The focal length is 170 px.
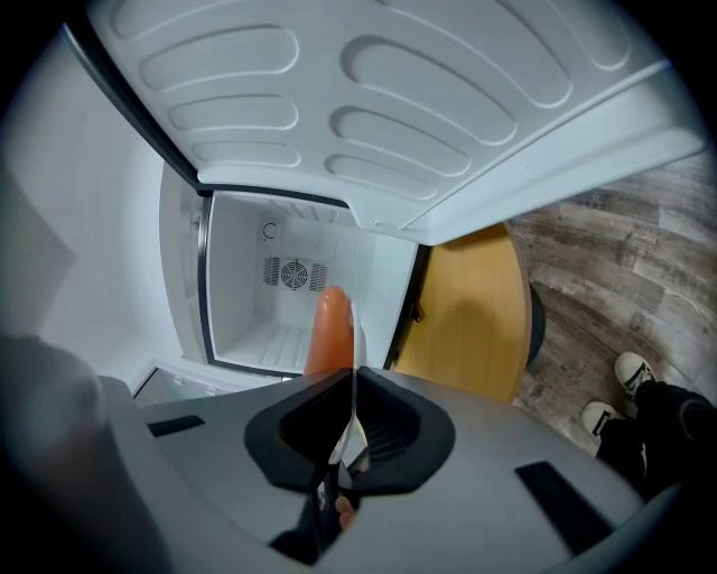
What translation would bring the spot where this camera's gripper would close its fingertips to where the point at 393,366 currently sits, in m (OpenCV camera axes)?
(0.107, 0.170, 0.321)

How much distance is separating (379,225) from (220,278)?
34.1 centimetres

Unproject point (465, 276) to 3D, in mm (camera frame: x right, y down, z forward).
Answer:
(181, -13, 252)

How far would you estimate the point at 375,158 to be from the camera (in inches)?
6.13

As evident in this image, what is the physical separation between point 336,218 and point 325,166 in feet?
0.627

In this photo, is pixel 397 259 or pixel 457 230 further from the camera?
pixel 397 259

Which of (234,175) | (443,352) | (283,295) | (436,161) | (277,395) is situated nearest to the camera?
(277,395)

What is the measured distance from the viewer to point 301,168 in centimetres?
18.1

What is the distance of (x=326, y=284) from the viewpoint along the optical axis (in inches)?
20.73

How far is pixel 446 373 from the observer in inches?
9.93

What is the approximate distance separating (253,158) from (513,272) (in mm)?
357

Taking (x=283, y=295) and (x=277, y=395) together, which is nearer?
(x=277, y=395)

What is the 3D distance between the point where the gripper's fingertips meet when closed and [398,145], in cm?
19.4

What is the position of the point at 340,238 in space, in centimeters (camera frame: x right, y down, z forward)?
(-5.1, -13.9, 49.7)

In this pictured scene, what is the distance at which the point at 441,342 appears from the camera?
28.1cm

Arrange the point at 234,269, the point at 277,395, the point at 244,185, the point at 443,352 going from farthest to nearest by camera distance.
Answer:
the point at 234,269, the point at 443,352, the point at 244,185, the point at 277,395

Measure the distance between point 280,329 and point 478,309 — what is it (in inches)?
20.20

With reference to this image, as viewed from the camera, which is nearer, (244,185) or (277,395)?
(277,395)

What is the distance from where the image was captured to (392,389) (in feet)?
0.247

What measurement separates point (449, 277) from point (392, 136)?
25.0cm

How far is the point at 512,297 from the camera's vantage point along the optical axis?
16.8 centimetres

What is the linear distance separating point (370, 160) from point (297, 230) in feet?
1.184

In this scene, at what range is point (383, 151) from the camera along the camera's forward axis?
0.474 feet

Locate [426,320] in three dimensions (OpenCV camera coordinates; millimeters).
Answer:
(146, 76, 336)

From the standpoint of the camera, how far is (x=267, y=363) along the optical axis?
0.347 m

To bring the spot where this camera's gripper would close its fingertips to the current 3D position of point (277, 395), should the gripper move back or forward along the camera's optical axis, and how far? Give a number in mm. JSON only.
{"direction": "back", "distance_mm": 42}

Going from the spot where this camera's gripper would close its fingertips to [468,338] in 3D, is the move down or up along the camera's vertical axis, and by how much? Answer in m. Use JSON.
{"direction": "down", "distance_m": 0.030}
